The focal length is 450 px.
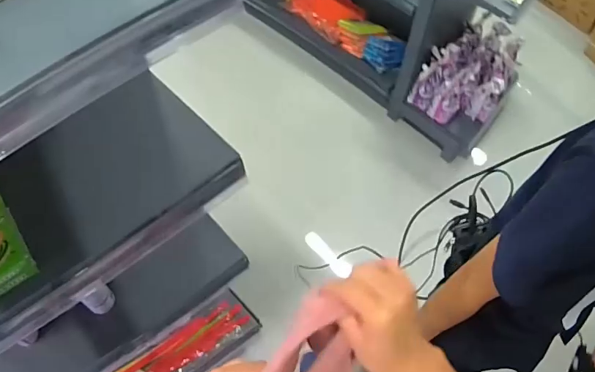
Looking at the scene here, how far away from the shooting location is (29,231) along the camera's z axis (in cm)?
58.1

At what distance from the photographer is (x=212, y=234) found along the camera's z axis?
1.005 m

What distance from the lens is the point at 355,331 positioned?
43.9 centimetres

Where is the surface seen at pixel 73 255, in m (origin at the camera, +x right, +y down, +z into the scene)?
(-0.310, 0.103, 0.573)

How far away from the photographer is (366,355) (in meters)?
0.435

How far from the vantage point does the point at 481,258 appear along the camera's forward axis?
0.591 meters

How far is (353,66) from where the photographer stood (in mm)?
2319

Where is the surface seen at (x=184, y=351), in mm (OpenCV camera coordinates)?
(-353, 559, 1401)

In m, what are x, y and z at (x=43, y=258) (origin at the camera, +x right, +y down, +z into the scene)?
(-0.353, 0.109, 0.560)

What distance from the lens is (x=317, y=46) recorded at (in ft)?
8.186

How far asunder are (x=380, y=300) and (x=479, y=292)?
0.883ft

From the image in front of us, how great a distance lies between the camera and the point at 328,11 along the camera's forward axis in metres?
2.337

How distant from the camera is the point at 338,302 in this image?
442 millimetres
